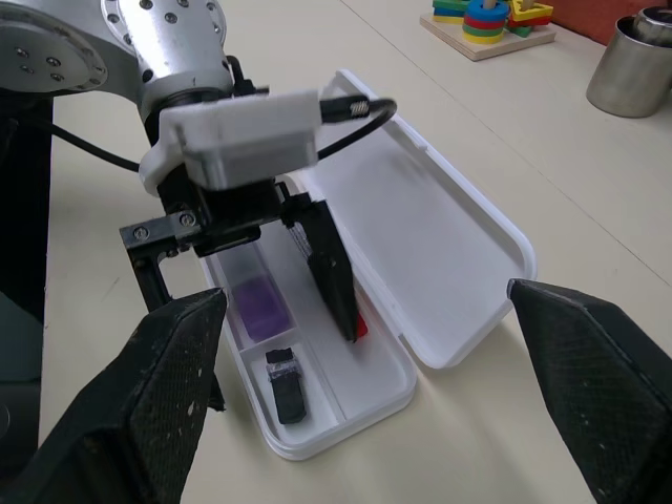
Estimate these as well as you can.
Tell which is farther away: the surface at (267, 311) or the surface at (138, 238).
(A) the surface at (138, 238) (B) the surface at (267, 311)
B

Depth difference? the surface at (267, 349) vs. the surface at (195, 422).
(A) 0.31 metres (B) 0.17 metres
B

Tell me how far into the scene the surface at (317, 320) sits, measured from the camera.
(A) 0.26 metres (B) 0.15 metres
A

